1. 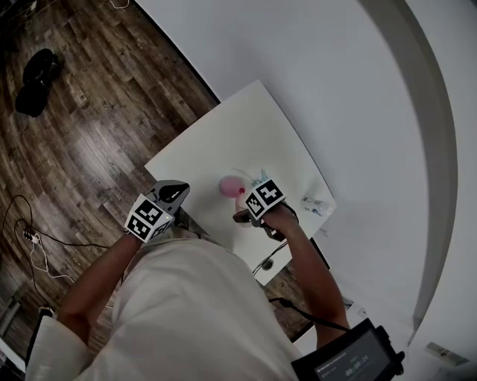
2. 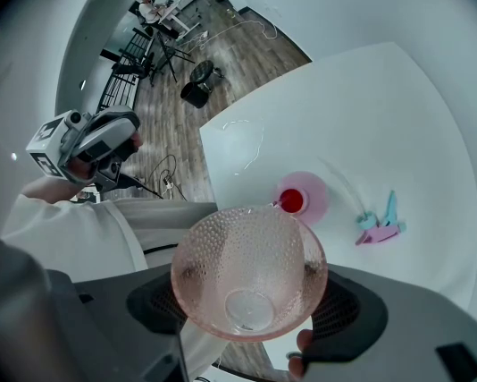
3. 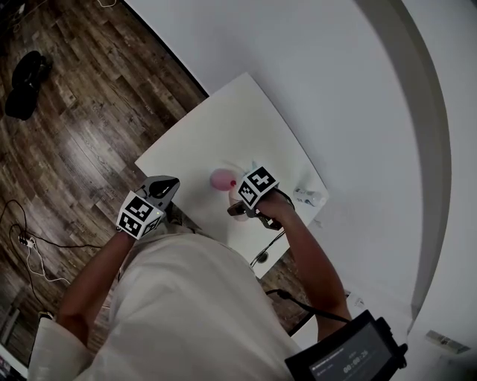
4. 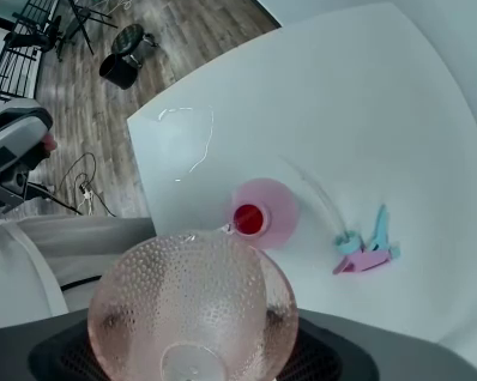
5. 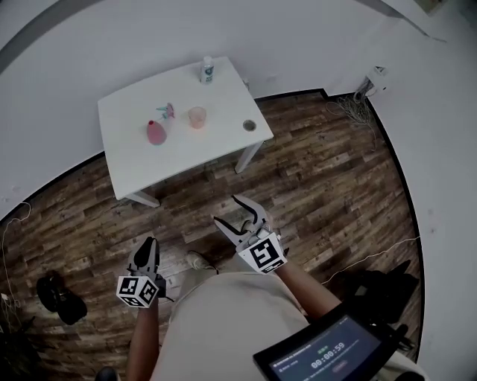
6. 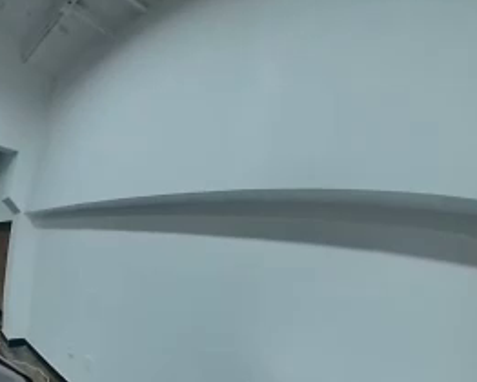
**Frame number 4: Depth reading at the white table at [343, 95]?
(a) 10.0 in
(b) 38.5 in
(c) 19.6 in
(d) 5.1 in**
a

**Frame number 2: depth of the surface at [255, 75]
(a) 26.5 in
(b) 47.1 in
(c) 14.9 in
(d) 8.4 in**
b

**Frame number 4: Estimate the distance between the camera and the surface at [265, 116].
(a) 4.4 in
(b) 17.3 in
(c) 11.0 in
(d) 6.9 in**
c

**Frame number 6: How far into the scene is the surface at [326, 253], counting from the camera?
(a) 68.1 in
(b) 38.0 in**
b

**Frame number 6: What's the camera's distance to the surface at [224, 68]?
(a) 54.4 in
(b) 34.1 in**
a

